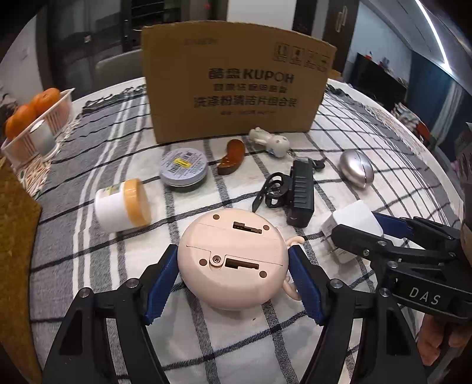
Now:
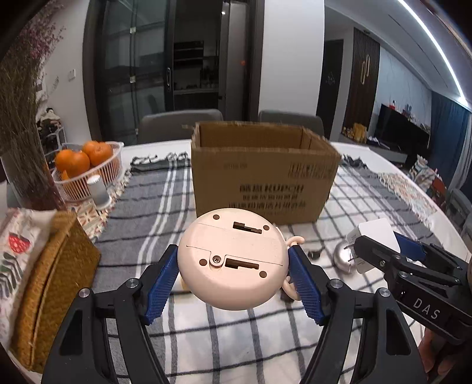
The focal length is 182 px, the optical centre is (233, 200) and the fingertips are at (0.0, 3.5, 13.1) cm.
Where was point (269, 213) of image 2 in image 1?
[250, 111]
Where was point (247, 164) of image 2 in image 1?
[216, 39]
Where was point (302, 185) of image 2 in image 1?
[292, 75]
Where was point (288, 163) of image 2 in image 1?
[273, 42]
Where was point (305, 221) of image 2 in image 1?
[296, 130]
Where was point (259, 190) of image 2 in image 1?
[235, 76]
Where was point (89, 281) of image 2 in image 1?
[28, 246]
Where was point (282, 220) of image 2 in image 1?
[267, 124]
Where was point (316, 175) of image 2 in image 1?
[308, 64]
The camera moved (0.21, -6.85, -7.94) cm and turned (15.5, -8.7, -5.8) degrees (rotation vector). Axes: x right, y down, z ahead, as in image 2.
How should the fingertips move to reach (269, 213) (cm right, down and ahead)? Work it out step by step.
In image 1: (250, 111)
Lens distortion: too large to triangulate
Estimated depth ≈ 30.1 cm
Right of the camera = (x - centre x) · depth / focal length = (269 - 233) · 30.1 / 182 = 6.0 cm
Down from the camera = (y - centre y) · depth / focal length = (213 - 200) · 30.1 / 182 = 2.1 cm
From the fingertips = (right, down, depth) - fingertips = (6.0, 2.1, 30.1) - (0.0, 3.5, 13.1) = (6.0, -1.4, 17.0) cm
Between the fingers? no
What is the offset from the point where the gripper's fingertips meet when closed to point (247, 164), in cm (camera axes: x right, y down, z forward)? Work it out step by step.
In image 1: (216, 39)
Lens distortion: too large to triangulate
Estimated depth ≈ 23.6 cm
Right of the camera ≈ 1.7 cm
Down from the camera ≈ -4.8 cm
From the fingertips = (right, down, depth) - fingertips = (1.7, -4.8, 23.6) - (0.0, 3.5, 13.1) = (1.7, -8.3, 10.5) cm
Between the fingers? no
